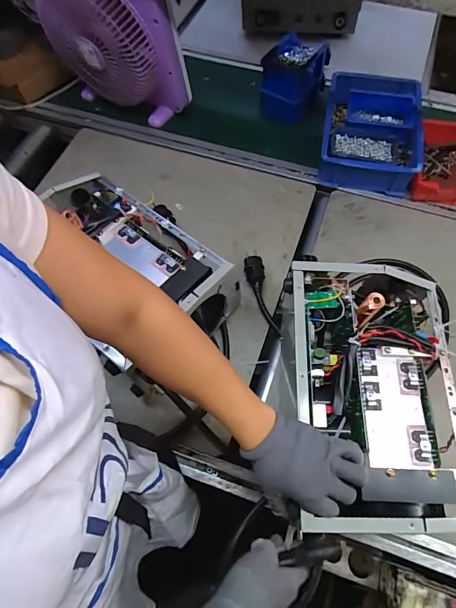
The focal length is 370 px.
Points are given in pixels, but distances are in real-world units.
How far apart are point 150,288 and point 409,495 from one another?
0.392 metres

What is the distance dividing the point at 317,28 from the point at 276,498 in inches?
46.94

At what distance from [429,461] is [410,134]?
68.4 cm

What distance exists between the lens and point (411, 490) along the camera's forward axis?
0.436m

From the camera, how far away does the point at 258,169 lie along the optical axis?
0.859 meters

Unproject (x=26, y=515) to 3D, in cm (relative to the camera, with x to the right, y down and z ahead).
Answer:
(-10.8, 11.5, 21.2)

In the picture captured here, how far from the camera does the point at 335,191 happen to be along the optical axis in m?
0.803

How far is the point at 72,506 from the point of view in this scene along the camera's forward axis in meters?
0.244

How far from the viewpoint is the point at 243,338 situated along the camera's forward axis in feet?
2.231

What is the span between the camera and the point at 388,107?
32.45 inches

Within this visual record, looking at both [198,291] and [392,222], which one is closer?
[198,291]

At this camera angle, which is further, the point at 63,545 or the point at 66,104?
the point at 66,104

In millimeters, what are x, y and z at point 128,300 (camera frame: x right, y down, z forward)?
(-91, -4, 352)

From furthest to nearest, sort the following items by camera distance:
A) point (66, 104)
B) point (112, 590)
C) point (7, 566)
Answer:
point (66, 104) > point (112, 590) > point (7, 566)

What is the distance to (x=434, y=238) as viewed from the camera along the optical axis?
28.37 inches

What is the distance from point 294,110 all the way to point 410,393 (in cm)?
66.1

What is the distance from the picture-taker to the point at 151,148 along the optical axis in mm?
888

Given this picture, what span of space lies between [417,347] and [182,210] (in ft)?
1.793

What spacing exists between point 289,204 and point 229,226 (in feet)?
0.464

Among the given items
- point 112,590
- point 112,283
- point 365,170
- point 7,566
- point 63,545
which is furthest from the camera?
point 365,170

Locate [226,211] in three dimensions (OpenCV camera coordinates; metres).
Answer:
(0.000, -0.205, 0.807)

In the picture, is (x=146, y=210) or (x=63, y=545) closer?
(x=63, y=545)

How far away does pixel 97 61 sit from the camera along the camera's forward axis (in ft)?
2.628
